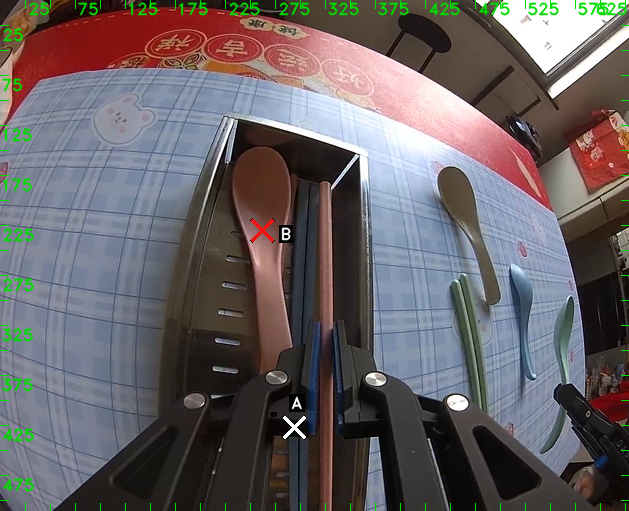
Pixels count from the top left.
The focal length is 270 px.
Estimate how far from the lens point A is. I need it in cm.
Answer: 6.6
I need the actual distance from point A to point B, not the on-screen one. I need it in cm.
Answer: 10.9
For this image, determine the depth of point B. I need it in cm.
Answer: 15.1
